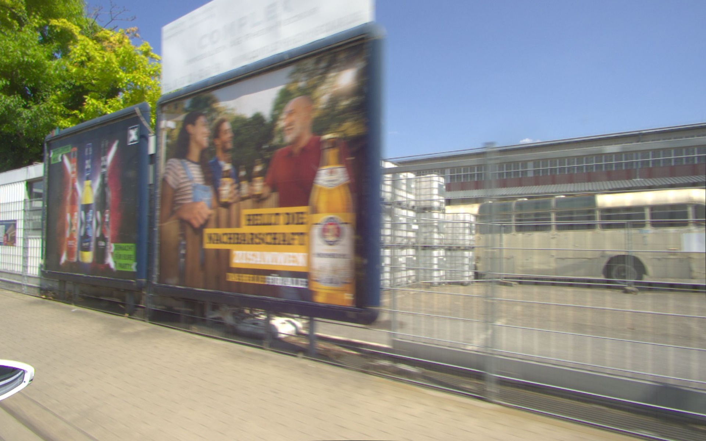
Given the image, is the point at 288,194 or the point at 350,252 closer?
the point at 350,252

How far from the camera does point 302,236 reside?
392 centimetres

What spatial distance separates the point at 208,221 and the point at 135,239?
181 cm

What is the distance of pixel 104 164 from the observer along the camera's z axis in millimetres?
6310

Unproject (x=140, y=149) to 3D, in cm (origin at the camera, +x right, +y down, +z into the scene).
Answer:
(-328, -115, 556)

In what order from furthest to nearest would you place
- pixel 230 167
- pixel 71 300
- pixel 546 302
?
pixel 546 302
pixel 71 300
pixel 230 167

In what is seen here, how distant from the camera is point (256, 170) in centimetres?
433

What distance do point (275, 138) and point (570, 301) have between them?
783cm

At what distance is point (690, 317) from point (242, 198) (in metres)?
8.21

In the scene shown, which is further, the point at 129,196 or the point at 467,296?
the point at 467,296

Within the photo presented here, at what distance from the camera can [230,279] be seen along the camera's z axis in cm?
449

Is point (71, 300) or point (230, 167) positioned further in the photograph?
point (71, 300)

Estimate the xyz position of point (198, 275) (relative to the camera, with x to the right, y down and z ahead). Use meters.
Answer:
(-2.07, 0.62, 4.82)

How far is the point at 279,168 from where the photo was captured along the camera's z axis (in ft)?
13.5

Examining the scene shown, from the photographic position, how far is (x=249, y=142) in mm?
4388

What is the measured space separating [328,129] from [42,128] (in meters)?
15.1

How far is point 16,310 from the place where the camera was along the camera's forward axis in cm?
631

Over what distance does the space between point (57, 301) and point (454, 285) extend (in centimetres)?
1016

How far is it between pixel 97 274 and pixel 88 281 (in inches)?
15.1

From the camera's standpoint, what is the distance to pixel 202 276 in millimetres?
4780

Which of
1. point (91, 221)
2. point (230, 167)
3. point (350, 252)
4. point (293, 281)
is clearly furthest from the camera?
point (91, 221)

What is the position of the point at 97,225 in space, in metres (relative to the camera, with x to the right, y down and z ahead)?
(-4.48, -0.04, 6.34)

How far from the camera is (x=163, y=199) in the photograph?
5290mm
